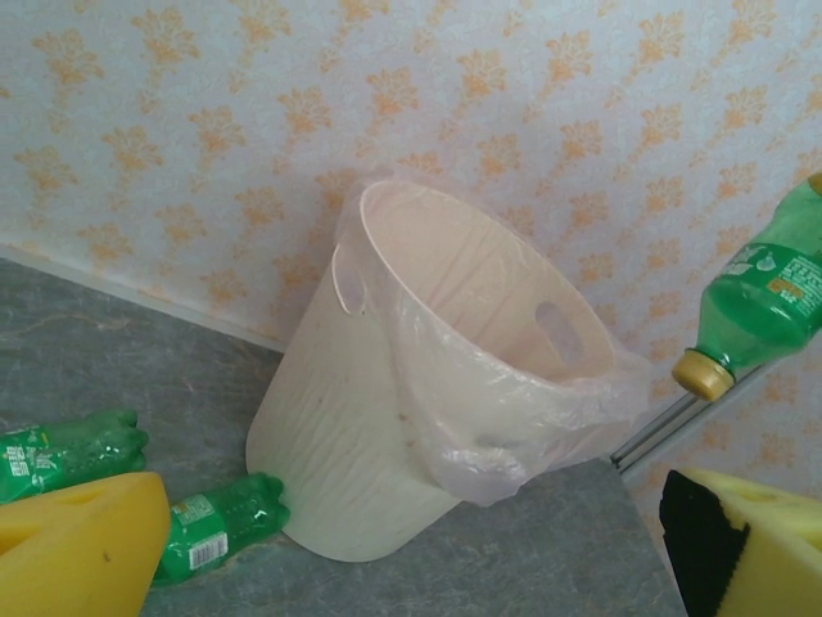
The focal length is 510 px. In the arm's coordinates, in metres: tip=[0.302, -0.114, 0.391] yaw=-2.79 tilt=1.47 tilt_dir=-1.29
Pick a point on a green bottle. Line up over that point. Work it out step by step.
Green bottle: pixel (760, 309)
Spot straight below the gripper: below the picture
Offset right in the picture ≈ 0.209 m
Offset up in the picture ≈ 0.182 m
Picture right, in the arm's axes = (cos(yaw), sin(yaw)) = (cos(-2.79), sin(-2.79)) = (-0.939, -0.344)
Picture up, in the arm's axes = (-sin(yaw), cos(yaw)) = (0.344, -0.939)
Move = offset right × picture right + offset up × picture up = 0.209 × (-0.939, -0.344) + 0.182 × (0.344, -0.939) = (-0.134, -0.243) m
New position = tip + move = (0.302, -0.114) + (-0.134, -0.243) = (0.168, -0.357) m
Length of the move = √((-0.134)² + (-0.243)²) = 0.277 m
Lined up to begin with (within 0.02 m)? 0.277 ≥ 0.02, so no
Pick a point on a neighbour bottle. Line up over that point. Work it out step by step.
Neighbour bottle: pixel (49, 456)
Spot straight below the gripper: below the picture
Offset right in the picture ≈ -0.113 m
Offset up in the picture ≈ 0.188 m
Picture right, in the arm's axes = (cos(yaw), sin(yaw)) = (cos(-2.79), sin(-2.79)) = (-0.939, -0.344)
Picture up, in the arm's axes = (-sin(yaw), cos(yaw)) = (0.344, -0.939)
Move = offset right × picture right + offset up × picture up = -0.113 × (-0.939, -0.344) + 0.188 × (0.344, -0.939) = (0.171, -0.138) m
New position = tip + move = (0.302, -0.114) + (0.171, -0.138) = (0.473, -0.252) m
Length of the move = √(0.171² + (-0.138)²) = 0.220 m
Lined up to begin with (within 0.02 m)? 0.220 ≥ 0.02, so no
